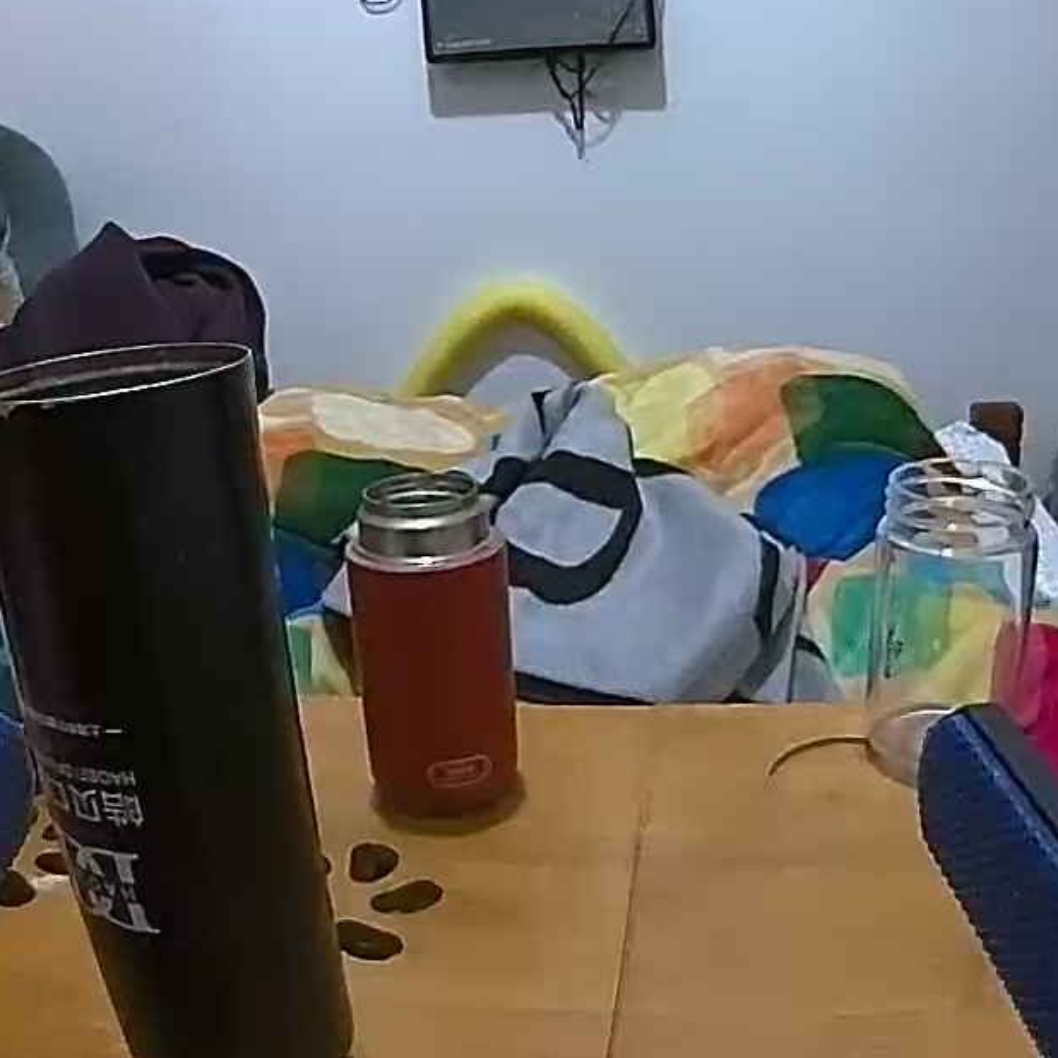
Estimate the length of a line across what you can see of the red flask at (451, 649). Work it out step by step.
Actual size ≈ 6.2 cm
Edge pixels: (349, 656), (513, 646)
Size in the image = √((513 - 349)² + (656 - 646)²) = 164 px
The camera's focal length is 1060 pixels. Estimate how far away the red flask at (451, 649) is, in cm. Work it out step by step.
Depth = focal length × actual size / size in the image = 1060 × 6.2 / 164 = 40.1 cm
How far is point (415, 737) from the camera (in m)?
0.389
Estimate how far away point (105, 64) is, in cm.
191.2
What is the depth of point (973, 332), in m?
1.773
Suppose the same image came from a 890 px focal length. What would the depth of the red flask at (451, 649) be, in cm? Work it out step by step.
Depth = focal length × actual size / size in the image = 890 × 6.2 / 164 = 33.6 cm
